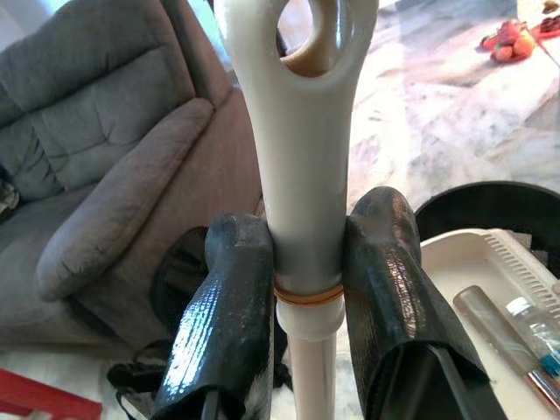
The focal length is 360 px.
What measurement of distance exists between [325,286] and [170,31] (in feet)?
3.771

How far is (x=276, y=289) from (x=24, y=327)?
1170 millimetres

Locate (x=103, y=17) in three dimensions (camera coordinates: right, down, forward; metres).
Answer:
(-0.486, -0.517, 0.972)

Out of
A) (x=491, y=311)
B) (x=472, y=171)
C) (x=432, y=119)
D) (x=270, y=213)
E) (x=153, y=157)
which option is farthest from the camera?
(x=432, y=119)

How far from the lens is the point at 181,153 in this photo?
0.963m

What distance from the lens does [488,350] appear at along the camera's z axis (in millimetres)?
411

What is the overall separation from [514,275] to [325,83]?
47.4 cm

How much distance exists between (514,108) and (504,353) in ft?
3.829

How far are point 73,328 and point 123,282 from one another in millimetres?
248

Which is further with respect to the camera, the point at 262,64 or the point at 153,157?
the point at 153,157

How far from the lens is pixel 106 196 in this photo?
0.845 m

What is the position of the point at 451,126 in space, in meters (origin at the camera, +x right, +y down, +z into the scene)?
(0.643, -0.309, 1.355)

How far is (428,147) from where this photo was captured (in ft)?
4.320

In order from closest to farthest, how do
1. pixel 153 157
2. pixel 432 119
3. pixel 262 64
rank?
pixel 262 64 → pixel 153 157 → pixel 432 119

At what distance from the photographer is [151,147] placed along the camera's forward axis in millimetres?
939

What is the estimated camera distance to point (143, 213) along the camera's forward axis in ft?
2.744

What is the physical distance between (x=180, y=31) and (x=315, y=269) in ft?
3.925

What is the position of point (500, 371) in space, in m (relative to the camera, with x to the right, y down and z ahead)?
(0.240, 0.180, 0.389)

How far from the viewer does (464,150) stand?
1.219m

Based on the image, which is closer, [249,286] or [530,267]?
[249,286]

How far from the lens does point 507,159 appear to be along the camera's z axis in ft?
3.625

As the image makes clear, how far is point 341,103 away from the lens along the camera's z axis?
72 millimetres

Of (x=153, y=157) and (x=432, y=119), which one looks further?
(x=432, y=119)
